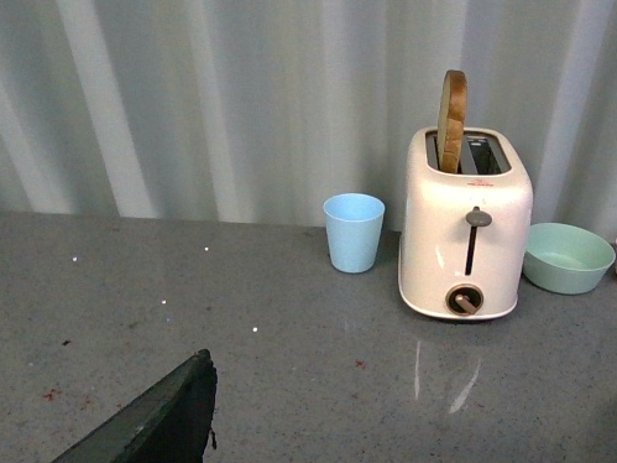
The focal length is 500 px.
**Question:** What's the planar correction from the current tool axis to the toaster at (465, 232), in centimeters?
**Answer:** 8.3 centimeters right, then 14.7 centimeters down.

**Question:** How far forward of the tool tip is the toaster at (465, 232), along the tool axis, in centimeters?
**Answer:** 36.2 centimeters.

